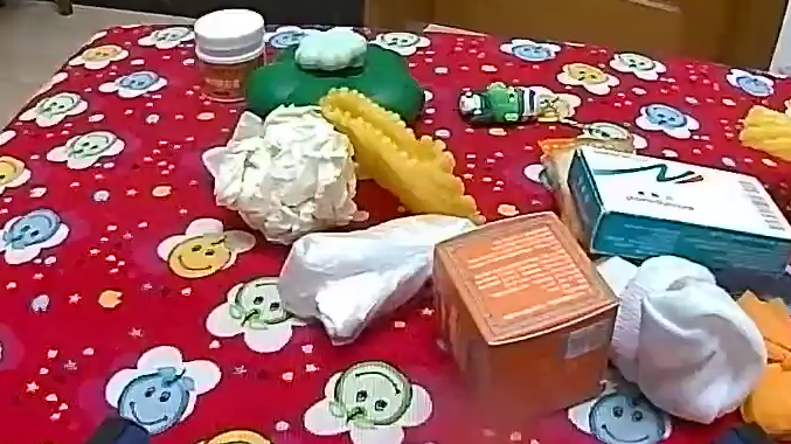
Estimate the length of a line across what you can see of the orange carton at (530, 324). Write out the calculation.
True size ≈ 6.5 cm
Edges: (490, 223), (563, 406)
Size in pixels = sqrt((563 - 490)^2 + (406 - 223)^2) = 197 px
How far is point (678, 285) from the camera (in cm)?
21.5
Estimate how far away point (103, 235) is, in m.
0.289
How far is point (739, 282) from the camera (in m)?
0.283
